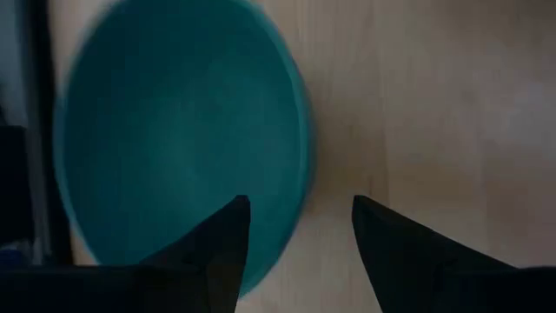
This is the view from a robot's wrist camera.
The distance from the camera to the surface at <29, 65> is 0.264 meters.
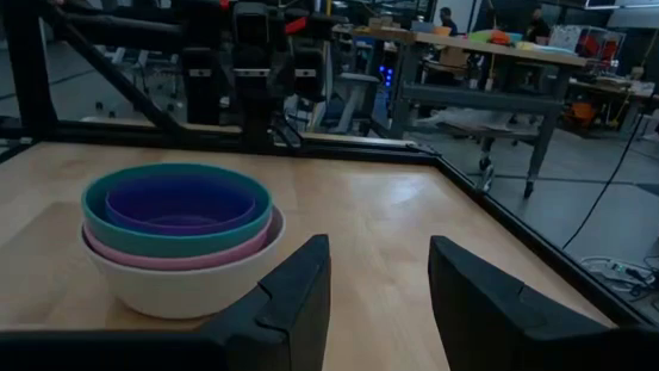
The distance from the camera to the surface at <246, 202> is 0.374 meters.
